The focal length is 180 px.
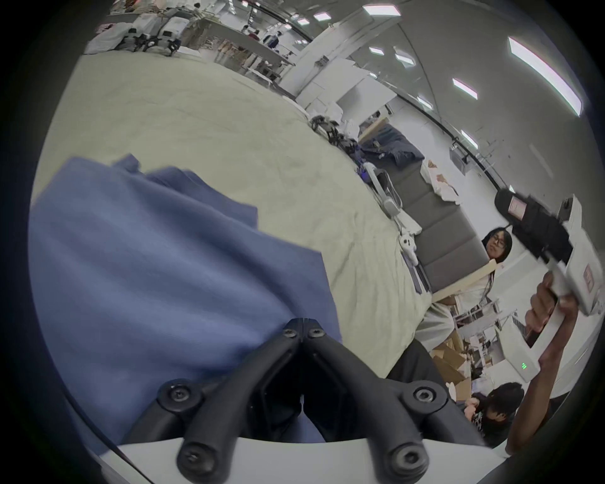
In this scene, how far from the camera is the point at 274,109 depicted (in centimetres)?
50.4

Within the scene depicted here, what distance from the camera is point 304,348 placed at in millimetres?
82

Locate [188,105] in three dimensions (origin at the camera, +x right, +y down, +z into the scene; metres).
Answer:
(-0.191, -0.230, 0.198)

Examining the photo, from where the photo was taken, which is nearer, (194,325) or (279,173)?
(194,325)

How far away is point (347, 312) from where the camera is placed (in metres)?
0.21

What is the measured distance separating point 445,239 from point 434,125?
7817 millimetres

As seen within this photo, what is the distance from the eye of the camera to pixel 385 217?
689 mm

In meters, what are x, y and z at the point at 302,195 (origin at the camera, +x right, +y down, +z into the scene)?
(-0.001, -0.075, 0.281)

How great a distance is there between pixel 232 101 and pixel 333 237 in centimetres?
39.0

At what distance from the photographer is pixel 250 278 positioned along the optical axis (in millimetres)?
124

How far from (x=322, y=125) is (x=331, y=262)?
2.649 feet

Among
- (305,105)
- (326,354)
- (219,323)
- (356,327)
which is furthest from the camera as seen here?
(305,105)

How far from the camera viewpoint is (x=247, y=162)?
0.736 feet

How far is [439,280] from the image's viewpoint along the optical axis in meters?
0.71

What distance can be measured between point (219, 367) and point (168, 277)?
0.06m

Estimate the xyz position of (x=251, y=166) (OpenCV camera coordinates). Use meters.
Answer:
(-0.070, -0.104, 0.225)

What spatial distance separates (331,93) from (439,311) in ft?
14.29

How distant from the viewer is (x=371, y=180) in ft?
2.44

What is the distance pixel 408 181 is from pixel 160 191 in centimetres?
108.2

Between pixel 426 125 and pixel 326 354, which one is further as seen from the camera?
pixel 426 125

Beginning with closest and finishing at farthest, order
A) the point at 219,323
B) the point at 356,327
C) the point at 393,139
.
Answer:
the point at 219,323
the point at 356,327
the point at 393,139

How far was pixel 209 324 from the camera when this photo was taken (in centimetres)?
9.1

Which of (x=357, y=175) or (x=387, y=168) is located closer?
(x=357, y=175)
